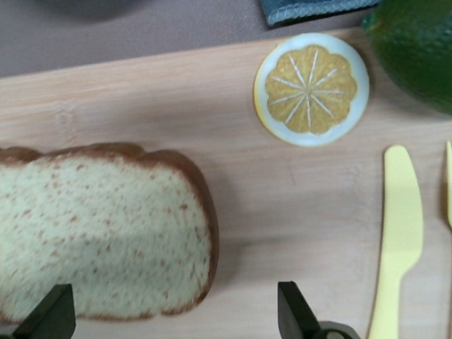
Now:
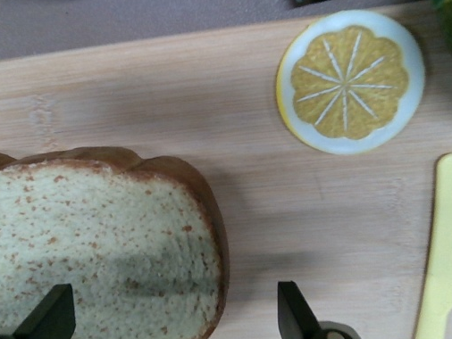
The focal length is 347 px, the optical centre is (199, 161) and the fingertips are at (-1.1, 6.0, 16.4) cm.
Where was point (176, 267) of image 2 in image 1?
[174, 240]
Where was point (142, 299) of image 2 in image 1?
[147, 268]
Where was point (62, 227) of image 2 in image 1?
[82, 207]
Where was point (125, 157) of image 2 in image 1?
[133, 150]
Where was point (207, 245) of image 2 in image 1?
[200, 221]
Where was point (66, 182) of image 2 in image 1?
[86, 170]
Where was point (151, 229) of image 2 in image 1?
[154, 208]
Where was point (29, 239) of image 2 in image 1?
[55, 218]
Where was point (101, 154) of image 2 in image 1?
[114, 147]
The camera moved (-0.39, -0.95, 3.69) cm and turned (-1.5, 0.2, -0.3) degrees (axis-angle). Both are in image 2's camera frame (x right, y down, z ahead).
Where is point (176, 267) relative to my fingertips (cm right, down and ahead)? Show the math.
Same point in image 1: (174, 240)
Lens distortion: small
With the camera's turn undone = (174, 240) rotated by (1.5, -0.2, 0.3) degrees = (173, 230)
Parallax in y = 230 - 267 = -37 px
Pixels from centre = 230 - 161 = 69 px
Depth = (focal length * move down - pixels from centre * move ahead) / parallax = (347 * (-0.95) - 69 * 3.69) / (-37) = (-329.65 - 254.61) / (-37) = -584.26 / (-37) = 15.8 cm
Right of the camera = (x - centre x) * depth / focal length = (176 - 199) * 15.8 / 347 = -1.0 cm
Down from the camera = (y - centre y) * depth / focal length = (267 - 161) * 15.8 / 347 = 4.8 cm
Offset = (right, down, depth) - fingertips = (-1.0, 4.8, 15.8) - (-1.1, 6.0, 16.4) = (0.1, -1.2, -0.6) cm
Between the fingers? maybe
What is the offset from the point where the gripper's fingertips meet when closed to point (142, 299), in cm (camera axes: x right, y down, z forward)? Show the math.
Same point in image 1: (147, 268)
Lens distortion: small
With the camera's turn undone = (147, 268) rotated by (1.5, -0.2, 0.3) degrees = (146, 258)
Parallax in y = 258 - 299 = -41 px
Pixels from centre = 258 - 161 = 97 px
Depth = (focal length * move down - pixels from centre * move ahead) / parallax = (347 * (-0.95) - 97 * 3.69) / (-41) = (-329.65 - 357.93) / (-41) = -687.58 / (-41) = 16.8 cm
Right of the camera = (x - centre x) * depth / focal length = (142 - 199) * 16.8 / 347 = -2.8 cm
Down from the camera = (y - centre y) * depth / focal length = (299 - 161) * 16.8 / 347 = 6.7 cm
Offset = (right, down, depth) - fingertips = (-2.8, 6.7, 16.8) - (-1.1, 6.0, 16.4) = (-1.7, 0.7, 0.4) cm
Between the fingers? yes
